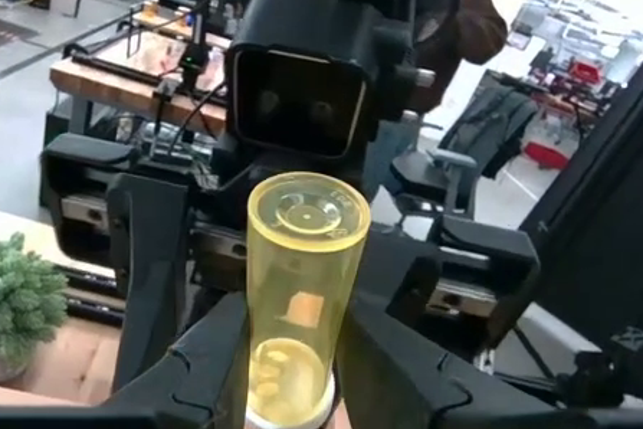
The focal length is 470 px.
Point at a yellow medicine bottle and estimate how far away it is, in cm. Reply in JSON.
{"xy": [307, 209], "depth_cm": 9.0}
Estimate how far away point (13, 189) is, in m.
2.218
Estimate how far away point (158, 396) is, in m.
0.061
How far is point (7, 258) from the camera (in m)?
0.456
